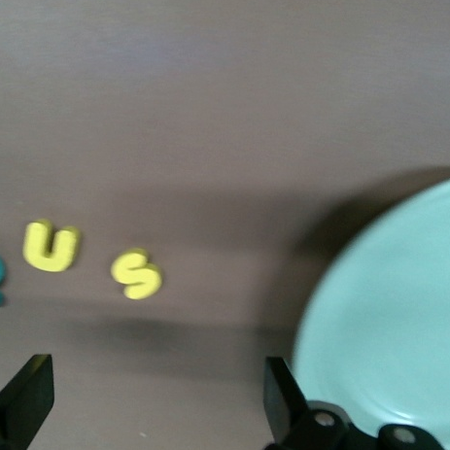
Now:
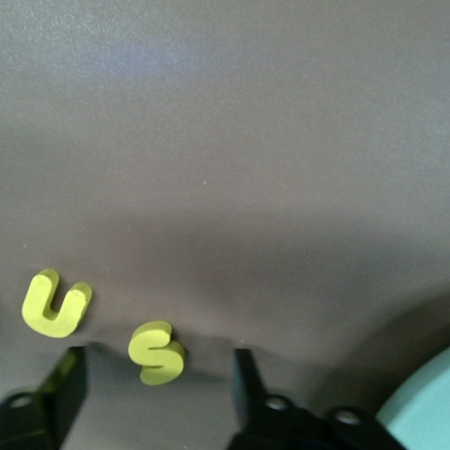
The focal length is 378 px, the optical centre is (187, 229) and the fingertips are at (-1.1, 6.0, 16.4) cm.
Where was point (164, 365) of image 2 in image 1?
[145, 281]
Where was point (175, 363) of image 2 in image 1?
[154, 280]
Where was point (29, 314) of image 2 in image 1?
[32, 256]
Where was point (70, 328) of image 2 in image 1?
[67, 263]
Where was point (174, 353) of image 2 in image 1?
[152, 271]
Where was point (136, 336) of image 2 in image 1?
[117, 260]
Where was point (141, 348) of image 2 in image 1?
[122, 269]
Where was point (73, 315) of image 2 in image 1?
[68, 252]
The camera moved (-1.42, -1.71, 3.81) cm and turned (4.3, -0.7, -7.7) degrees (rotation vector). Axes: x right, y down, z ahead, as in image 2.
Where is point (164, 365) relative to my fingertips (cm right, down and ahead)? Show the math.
In image 1: (145, 281)
Lens distortion: small
With the camera's turn undone = (145, 281) rotated by (-4.3, 0.7, 7.7) degrees = (141, 304)
Parallax in y = 304 - 365 = -61 px
Pixels from centre = 304 - 229 = 75 px
Depth = (focal length * move down - pixels from centre * move ahead) / parallax = (378 * (-1.71) - 75 * 3.81) / (-61) = (-646.38 - 285.75) / (-61) = -932.13 / (-61) = 15.3 cm
Right of the camera = (x - centre x) * depth / focal length = (164 - 187) * 15.3 / 378 = -0.9 cm
Down from the camera = (y - centre y) * depth / focal length = (365 - 229) * 15.3 / 378 = 5.5 cm
Offset = (right, down, depth) - fingertips = (-0.9, 5.5, 15.3) - (-1.1, 6.0, 16.4) = (0.2, -0.5, -1.1) cm
Between the fingers? yes
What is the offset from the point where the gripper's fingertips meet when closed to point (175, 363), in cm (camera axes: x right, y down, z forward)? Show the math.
In image 1: (154, 280)
Lens distortion: small
With the camera's turn undone = (154, 280) rotated by (-4.3, 0.7, 7.7) degrees = (150, 304)
Parallax in y = 304 - 363 = -59 px
Pixels from centre = 304 - 229 = 75 px
Depth = (focal length * move down - pixels from centre * move ahead) / parallax = (378 * (-1.71) - 75 * 3.81) / (-59) = (-646.38 - 285.75) / (-59) = -932.13 / (-59) = 15.8 cm
Right of the camera = (x - centre x) * depth / focal length = (175 - 187) * 15.8 / 378 = -0.5 cm
Down from the camera = (y - centre y) * depth / focal length = (363 - 229) * 15.8 / 378 = 5.6 cm
Offset = (right, down, depth) - fingertips = (-0.5, 5.6, 15.8) - (-1.1, 6.0, 16.4) = (0.6, -0.4, -0.6) cm
Between the fingers? yes
